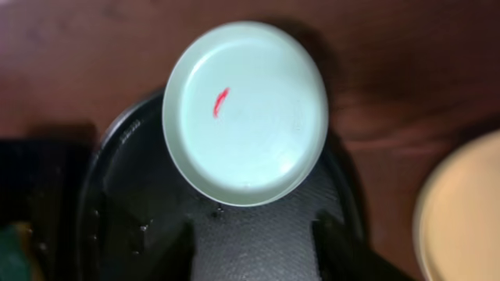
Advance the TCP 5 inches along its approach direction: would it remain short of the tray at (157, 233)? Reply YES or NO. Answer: YES
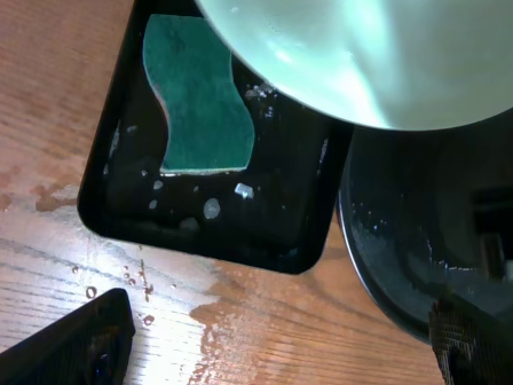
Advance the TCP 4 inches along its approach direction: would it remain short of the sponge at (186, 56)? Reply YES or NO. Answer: YES
